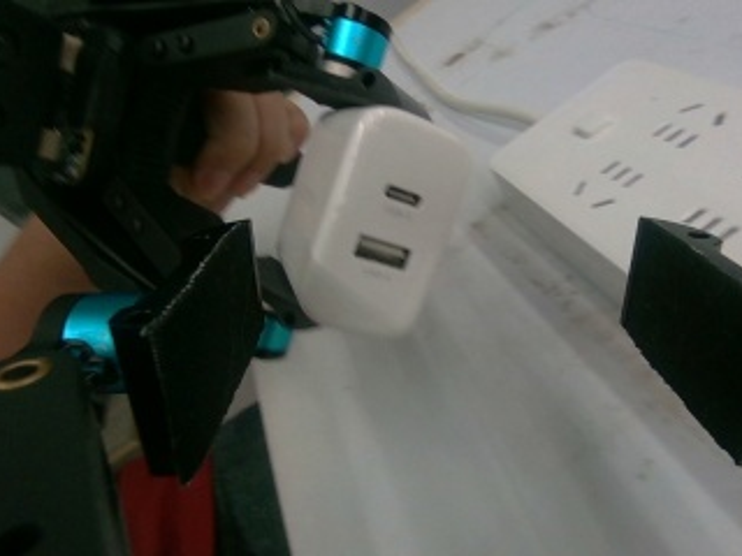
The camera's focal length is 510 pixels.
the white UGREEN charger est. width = 2 in
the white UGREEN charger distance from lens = 5 in
